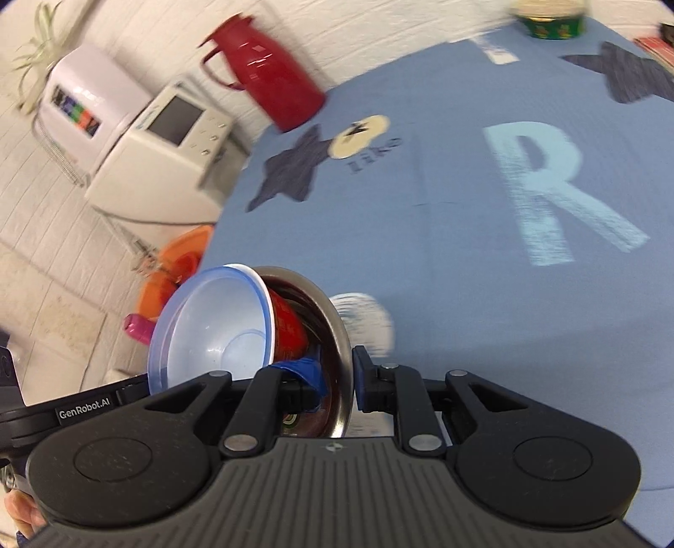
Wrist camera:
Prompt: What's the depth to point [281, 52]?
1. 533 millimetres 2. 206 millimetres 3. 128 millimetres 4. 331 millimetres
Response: 1

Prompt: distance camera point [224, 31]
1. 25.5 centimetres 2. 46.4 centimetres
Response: 2

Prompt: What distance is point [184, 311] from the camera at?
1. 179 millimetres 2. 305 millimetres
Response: 1

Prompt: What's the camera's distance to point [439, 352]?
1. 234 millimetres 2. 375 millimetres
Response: 1

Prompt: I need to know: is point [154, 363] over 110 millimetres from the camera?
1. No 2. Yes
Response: 2

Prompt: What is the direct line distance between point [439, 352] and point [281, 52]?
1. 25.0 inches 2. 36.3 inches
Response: 1

